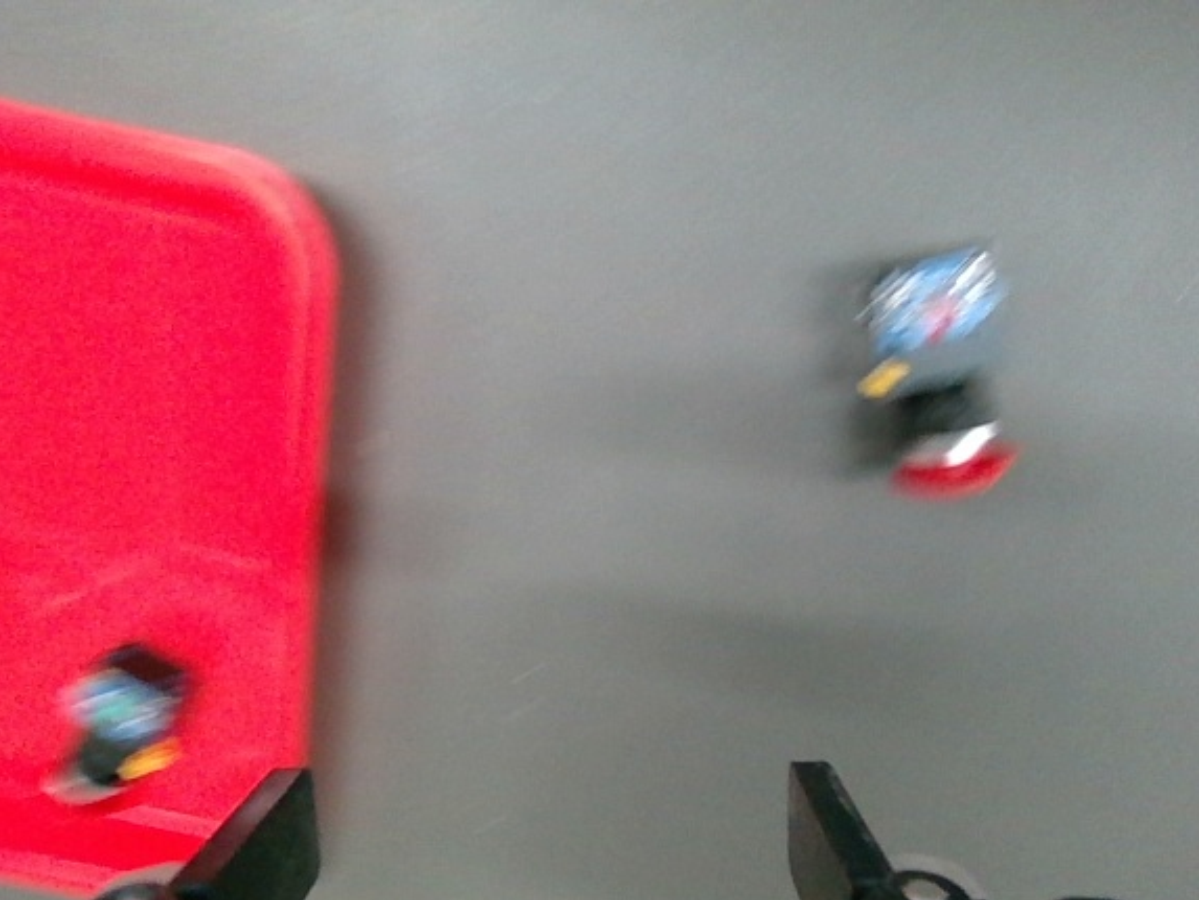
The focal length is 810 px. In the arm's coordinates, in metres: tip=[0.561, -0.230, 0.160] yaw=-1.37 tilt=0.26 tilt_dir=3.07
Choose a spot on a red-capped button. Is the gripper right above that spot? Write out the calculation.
Red-capped button: pixel (951, 469)
Where the gripper would land: (609, 533)
Error right in the image ≈ 0.120 m
Error up in the image ≈ 0.034 m
Image right, in the arm's axes = (cos(yaw), sin(yaw)) = (cos(-1.37), sin(-1.37)) = (0.199, -0.980)
Image up, in the arm's axes = (-sin(yaw), cos(yaw)) = (0.980, 0.199)
Move = error right × image right + error up × image up = 0.120 × (0.199, -0.980) + 0.034 × (0.980, 0.199) = (0.057, -0.111) m
Target = tip + move = (0.561, -0.230) + (0.057, -0.111) = (0.618, -0.341) m
Distance to move = √(0.057² + (-0.111)²) = 0.125 m
Lined up (within 0.02 m)? 0.125 ≥ 0.02, so no
